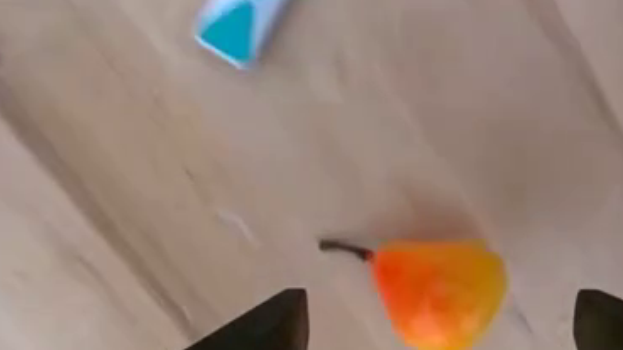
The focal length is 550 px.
The small orange-red pear at (442, 278) within 2in of the fingers' ends?

Yes.

